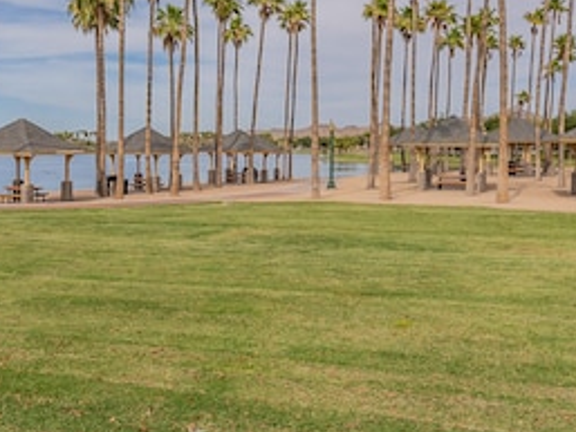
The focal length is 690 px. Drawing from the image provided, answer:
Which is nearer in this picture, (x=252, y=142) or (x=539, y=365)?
(x=539, y=365)

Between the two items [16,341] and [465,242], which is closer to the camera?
[16,341]

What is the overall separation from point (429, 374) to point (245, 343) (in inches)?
77.4

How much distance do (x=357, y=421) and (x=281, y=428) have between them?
0.61m

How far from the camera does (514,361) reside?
22.8 ft

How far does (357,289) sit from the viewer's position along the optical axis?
10.5 meters

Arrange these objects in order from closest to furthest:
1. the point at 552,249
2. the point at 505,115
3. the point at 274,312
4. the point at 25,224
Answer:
the point at 274,312, the point at 552,249, the point at 25,224, the point at 505,115

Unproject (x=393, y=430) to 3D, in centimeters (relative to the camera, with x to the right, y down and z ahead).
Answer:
(76, 156, 526)

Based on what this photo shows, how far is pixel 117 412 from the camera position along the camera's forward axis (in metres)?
5.43

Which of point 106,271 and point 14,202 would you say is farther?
point 14,202

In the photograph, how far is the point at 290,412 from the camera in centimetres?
554

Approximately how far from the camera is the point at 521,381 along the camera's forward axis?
6378mm

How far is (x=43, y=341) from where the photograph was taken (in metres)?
7.34

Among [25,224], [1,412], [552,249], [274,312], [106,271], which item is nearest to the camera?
[1,412]

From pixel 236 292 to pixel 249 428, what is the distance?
197 inches

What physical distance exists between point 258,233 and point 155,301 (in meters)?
8.29

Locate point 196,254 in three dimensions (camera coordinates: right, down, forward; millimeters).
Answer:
(-1897, 744, 14001)

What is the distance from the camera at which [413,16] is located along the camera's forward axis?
60.9 m

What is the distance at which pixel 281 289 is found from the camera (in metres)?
10.4

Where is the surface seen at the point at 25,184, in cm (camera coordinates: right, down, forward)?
(-1244, -152, 3180)

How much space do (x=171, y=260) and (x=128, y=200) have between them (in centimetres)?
2014

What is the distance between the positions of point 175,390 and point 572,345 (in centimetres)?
423

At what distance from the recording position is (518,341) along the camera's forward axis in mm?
7681
